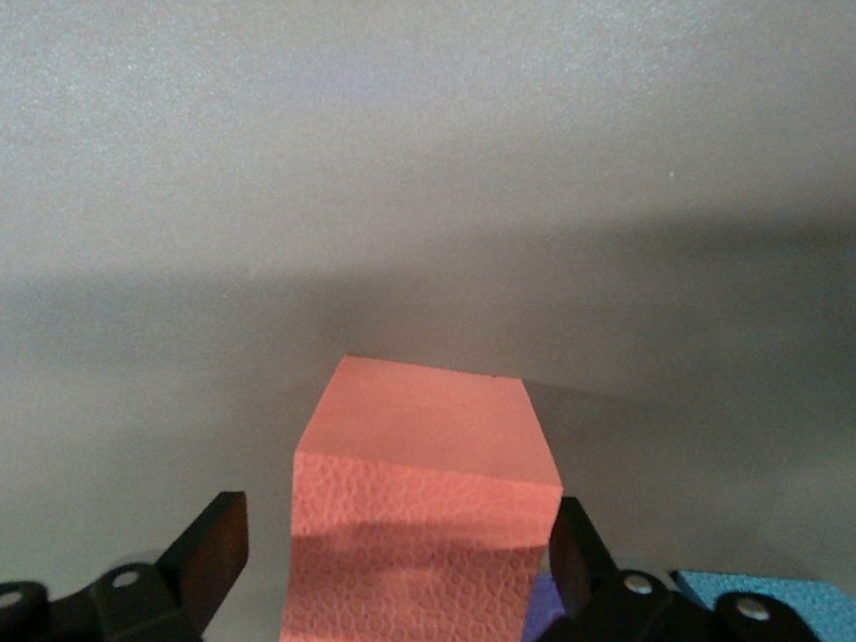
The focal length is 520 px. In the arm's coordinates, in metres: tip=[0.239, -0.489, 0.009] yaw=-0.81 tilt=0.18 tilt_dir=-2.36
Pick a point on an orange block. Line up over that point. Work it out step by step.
Orange block: at (420, 515)
Spot straight below the gripper: (399, 522)
Offset right in the picture: about 0.008 m
Offset up in the picture: about 0.030 m
Picture right, in the arm's axes = (cos(yaw), sin(yaw)) = (cos(-0.81), sin(-0.81)) = (0.689, -0.724)
Picture up, in the arm's axes = (-sin(yaw), cos(yaw)) = (0.724, 0.689)
Move = offset right * picture right + offset up * picture up = 0.008 * (0.689, -0.724) + 0.030 * (0.724, 0.689) = (0.027, 0.015) m
New position = tip + move = (0.239, -0.489) + (0.027, 0.015) = (0.266, -0.474) m
Distance to move = sqrt(0.027^2 + 0.015^2) = 0.031 m
Lined up already (within 0.02 m)? 0.031 >= 0.02, so no
